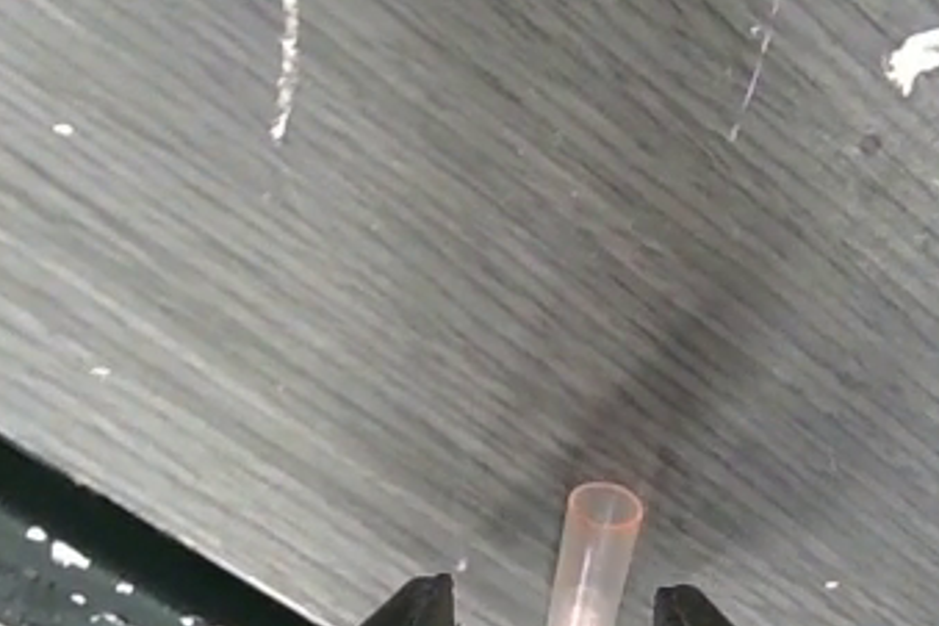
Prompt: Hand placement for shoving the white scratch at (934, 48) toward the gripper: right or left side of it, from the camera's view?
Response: right

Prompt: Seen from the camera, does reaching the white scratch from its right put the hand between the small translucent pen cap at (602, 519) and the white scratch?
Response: no

